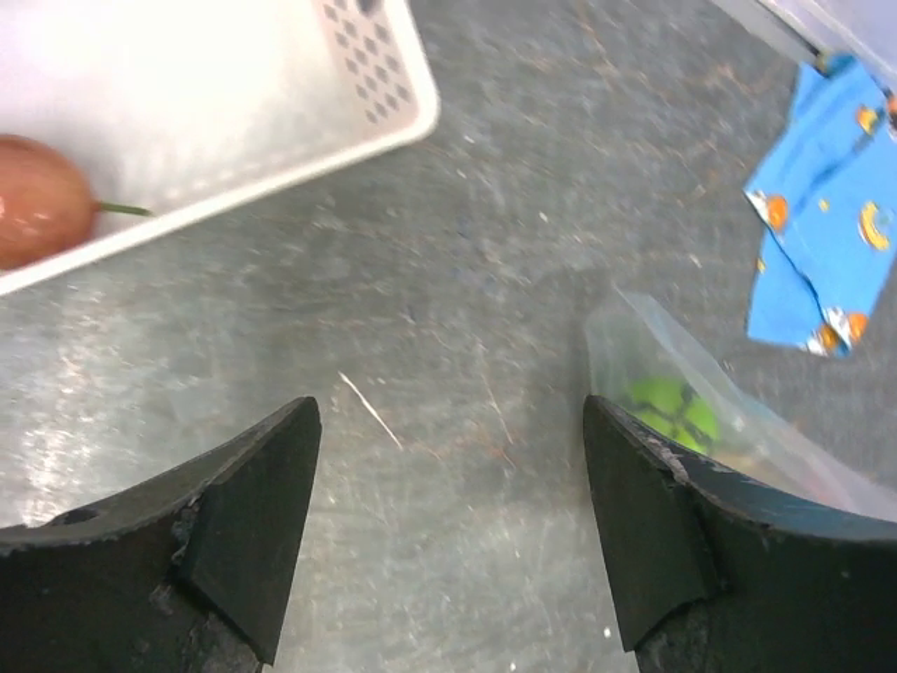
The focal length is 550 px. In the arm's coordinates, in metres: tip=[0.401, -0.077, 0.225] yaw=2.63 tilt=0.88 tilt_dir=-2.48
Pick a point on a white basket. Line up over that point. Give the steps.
White basket: pixel (194, 108)
Going straight down, the gripper lands at: (304, 341)
Error right in the picture ≈ -0.057 m
Error up in the picture ≈ 0.132 m
Picture right, in the arm's axes = (cos(yaw), sin(yaw)) = (cos(2.63), sin(2.63)) = (-0.872, 0.490)
Picture up, in the arm's axes = (-sin(yaw), cos(yaw)) = (-0.490, -0.872)
Move = error right · picture right + error up · picture up = -0.057 · (-0.872, 0.490) + 0.132 · (-0.490, -0.872) = (-0.015, -0.143) m
Target = tip + move = (0.401, -0.077) + (-0.015, -0.143) = (0.386, -0.220) m
Length of the move = √((-0.015)² + (-0.143)²) = 0.144 m
Lined up already (within 0.02 m)? 0.144 ≥ 0.02, so no
